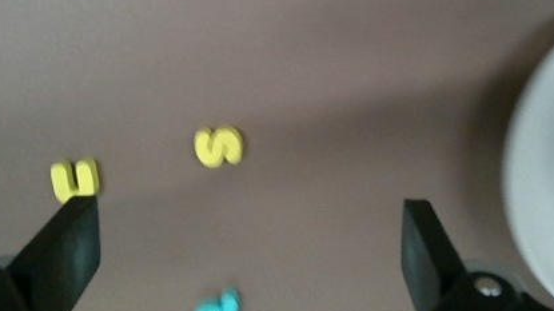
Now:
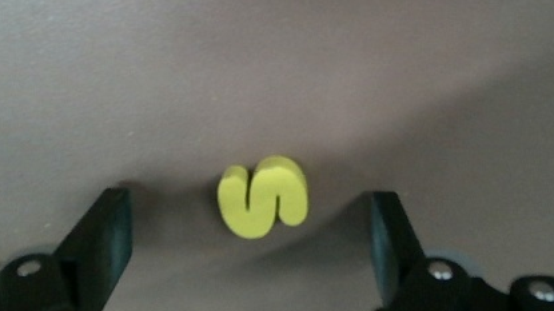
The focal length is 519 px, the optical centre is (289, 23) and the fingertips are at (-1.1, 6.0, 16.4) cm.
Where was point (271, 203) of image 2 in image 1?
[222, 151]
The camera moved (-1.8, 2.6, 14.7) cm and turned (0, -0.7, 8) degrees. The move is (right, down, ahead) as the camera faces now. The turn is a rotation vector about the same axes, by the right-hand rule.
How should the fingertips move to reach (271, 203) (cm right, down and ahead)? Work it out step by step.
Match in image 1: (222, 151)
Lens distortion: small
Without the rotation = (222, 151) rotated by (0, 0.7, -8) degrees = (247, 158)
Parallax in y = 158 - 203 = -45 px
Pixels from centre = 158 - 23 = 135 px
Depth = (focal length * move down - pixels from centre * move ahead) / parallax = (519 * 2.6 - 135 * 14.7) / (-45) = (1349.4 - 1984.5) / (-45) = -635.1 / (-45) = 14.1 cm
Right of the camera = (x - centre x) * depth / focal length = (271 - 289) * 14.1 / 519 = -0.5 cm
Down from the camera = (y - centre y) * depth / focal length = (203 - 23) * 14.1 / 519 = 4.9 cm
Offset = (right, down, depth) - fingertips = (-0.5, 4.9, 14.1) - (-1.1, 6.0, 16.4) = (0.6, -1.1, -2.3) cm
Is that point where the fingertips would close? maybe
